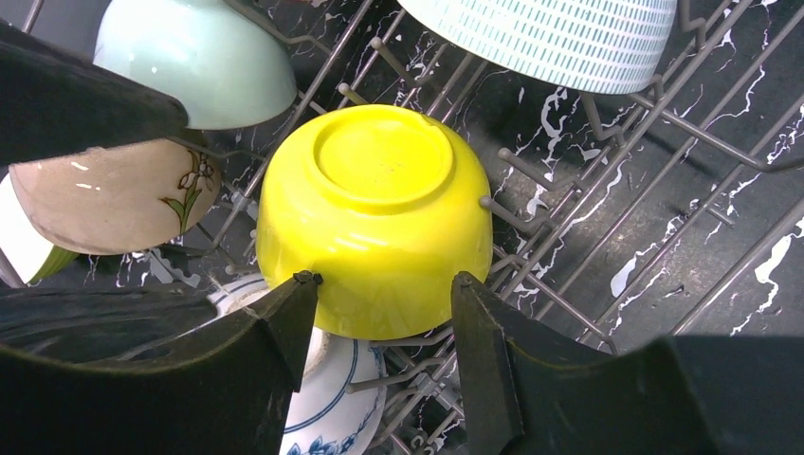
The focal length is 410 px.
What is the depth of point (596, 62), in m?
0.131
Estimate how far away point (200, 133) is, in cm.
26.4
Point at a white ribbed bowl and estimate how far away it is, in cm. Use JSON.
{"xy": [584, 45], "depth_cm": 12.7}
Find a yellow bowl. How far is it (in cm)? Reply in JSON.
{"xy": [375, 220], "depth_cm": 14.8}
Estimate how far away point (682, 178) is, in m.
0.238
